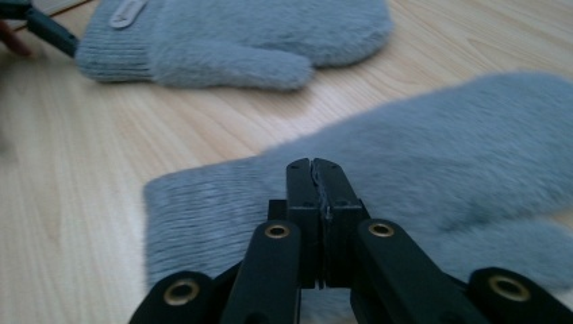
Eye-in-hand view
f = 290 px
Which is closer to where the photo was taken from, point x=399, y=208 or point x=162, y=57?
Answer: Point x=399, y=208.
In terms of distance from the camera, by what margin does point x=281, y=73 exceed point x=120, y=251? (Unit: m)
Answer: 0.030 m.
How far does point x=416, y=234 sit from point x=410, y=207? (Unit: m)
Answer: 0.013 m.
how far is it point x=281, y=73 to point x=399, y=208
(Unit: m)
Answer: 0.107 m.
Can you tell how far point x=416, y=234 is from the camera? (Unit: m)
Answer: 0.128 m.
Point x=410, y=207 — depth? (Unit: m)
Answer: 0.136 m.
